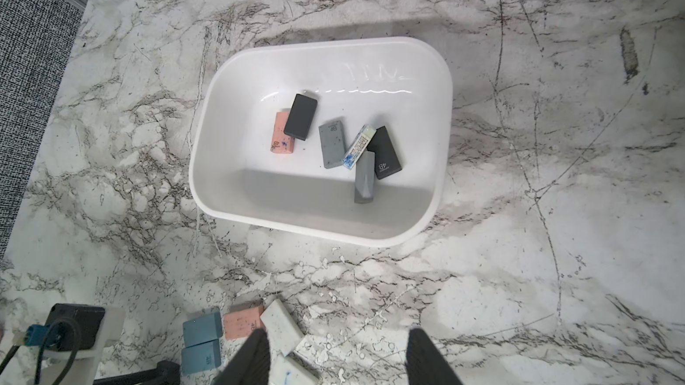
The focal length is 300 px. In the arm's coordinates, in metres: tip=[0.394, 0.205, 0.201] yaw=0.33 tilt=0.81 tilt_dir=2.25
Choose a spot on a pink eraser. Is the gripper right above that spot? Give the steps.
Pink eraser: pixel (281, 143)
Where the gripper would land: (411, 301)
Gap right in the picture: about -0.133 m
Gap up in the picture: about 0.154 m
Picture right, in the arm's axes = (cos(yaw), sin(yaw)) = (cos(0.33), sin(0.33)) = (0.946, 0.324)
Picture up, in the arm's axes = (-sin(yaw), cos(yaw)) = (-0.324, 0.946)
Move = gap right * picture right + gap up * picture up = -0.133 * (0.946, 0.324) + 0.154 * (-0.324, 0.946) = (-0.176, 0.103) m
Goal = tip + move = (0.394, 0.205) + (-0.176, 0.103) = (0.218, 0.308) m
Distance to move = sqrt((-0.176)^2 + 0.103^2) = 0.204 m
Lined up (within 0.02 m)? 0.204 >= 0.02, so no
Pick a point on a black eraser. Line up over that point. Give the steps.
Black eraser: pixel (304, 106)
Where the gripper would land: (411, 301)
Gap right in the picture: about -0.102 m
Gap up in the picture: about 0.185 m
Picture right, in the arm's axes = (cos(yaw), sin(yaw)) = (cos(0.33), sin(0.33)) = (0.946, 0.324)
Picture up, in the arm's axes = (-sin(yaw), cos(yaw)) = (-0.324, 0.946)
Move = gap right * picture right + gap up * picture up = -0.102 * (0.946, 0.324) + 0.185 * (-0.324, 0.946) = (-0.156, 0.142) m
Goal = tip + move = (0.394, 0.205) + (-0.156, 0.142) = (0.238, 0.347) m
Distance to move = sqrt((-0.156)^2 + 0.142^2) = 0.211 m
Lined up before moving (within 0.02 m)? 0.211 >= 0.02, so no
